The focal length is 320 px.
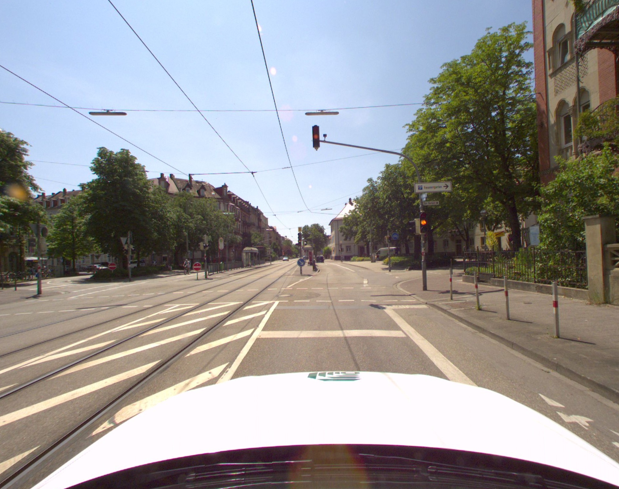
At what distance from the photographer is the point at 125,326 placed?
755 cm

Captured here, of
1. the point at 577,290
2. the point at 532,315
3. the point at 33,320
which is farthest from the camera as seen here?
the point at 33,320

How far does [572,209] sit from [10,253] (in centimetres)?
5724

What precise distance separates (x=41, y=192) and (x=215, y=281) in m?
25.3

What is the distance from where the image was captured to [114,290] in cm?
1951

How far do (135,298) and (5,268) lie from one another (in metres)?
41.6

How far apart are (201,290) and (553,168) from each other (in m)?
19.1

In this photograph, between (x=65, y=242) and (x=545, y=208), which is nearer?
(x=545, y=208)

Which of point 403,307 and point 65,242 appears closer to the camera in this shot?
point 403,307

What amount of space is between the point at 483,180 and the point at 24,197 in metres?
39.3

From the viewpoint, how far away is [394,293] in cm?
1233

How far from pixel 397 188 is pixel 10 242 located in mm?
48748

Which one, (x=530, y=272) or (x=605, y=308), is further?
(x=530, y=272)

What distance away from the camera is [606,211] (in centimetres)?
758

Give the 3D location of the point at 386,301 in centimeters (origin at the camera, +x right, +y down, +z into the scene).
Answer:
(257, 187, 1036)

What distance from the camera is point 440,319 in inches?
285

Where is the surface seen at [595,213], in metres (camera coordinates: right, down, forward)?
(7.31, -0.78, 7.70)

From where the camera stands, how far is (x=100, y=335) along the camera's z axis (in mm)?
6775

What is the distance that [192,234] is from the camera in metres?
50.3

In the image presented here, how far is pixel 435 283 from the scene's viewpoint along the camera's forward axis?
1485cm

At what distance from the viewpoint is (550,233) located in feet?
30.2

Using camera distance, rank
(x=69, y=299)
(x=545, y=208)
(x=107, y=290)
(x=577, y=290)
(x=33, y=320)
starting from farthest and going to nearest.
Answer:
(x=107, y=290) → (x=69, y=299) → (x=33, y=320) → (x=545, y=208) → (x=577, y=290)

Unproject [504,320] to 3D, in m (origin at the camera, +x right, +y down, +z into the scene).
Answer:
(4.04, 1.55, 6.31)
